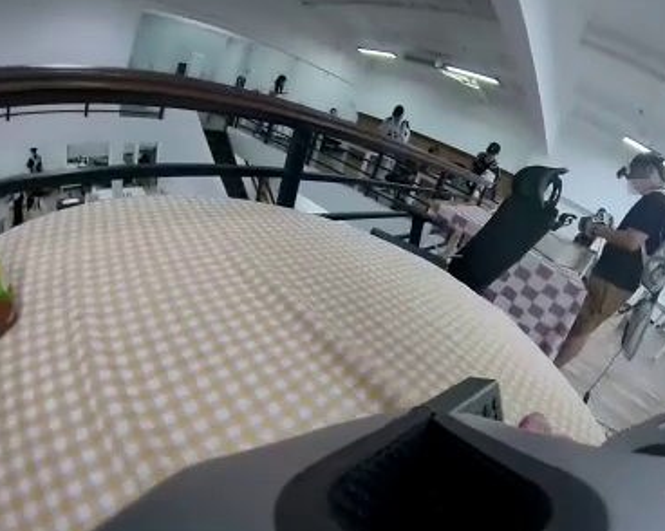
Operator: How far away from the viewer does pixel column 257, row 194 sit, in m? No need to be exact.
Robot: roughly 6.1 metres
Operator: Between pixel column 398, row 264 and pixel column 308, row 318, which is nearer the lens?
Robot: pixel column 308, row 318
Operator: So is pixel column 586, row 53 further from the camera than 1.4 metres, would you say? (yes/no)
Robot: yes
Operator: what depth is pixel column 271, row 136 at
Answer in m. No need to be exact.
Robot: roughly 6.3 metres
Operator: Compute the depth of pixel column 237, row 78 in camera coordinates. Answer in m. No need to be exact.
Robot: roughly 6.7 metres
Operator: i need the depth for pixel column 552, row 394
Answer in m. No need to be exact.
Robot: roughly 0.3 metres
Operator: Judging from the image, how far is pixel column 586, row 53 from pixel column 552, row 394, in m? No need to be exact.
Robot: roughly 5.4 metres
